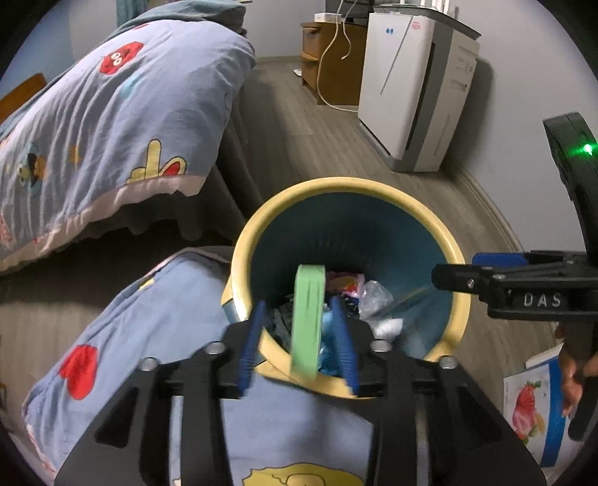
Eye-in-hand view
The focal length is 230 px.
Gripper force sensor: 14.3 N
How much distance separates the camera from pixel (458, 85)? A rough figure will do.

I'd estimate 452mm.

depth of pixel (290, 445)
A rough figure will do.

Roughly 146mm from the viewpoint.

Taking 2000mm as the threshold, is the wooden cabinet near (329, 56) beyond it from the camera?

Nope.

Determine whether the white air purifier near (415, 93) is positioned at a distance of less than 800mm from the camera.

Yep.

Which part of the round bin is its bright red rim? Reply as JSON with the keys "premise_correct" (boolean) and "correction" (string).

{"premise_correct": false, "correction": "The bin's rim is yellow, not red."}

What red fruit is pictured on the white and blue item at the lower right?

A strawberry

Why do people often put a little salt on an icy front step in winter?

Salt lowers the freezing point of water, so it helps the ice melt.

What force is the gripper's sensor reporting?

14.3 N

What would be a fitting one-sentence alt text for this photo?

A gripper holds a green object over an open bin in a bedroom.

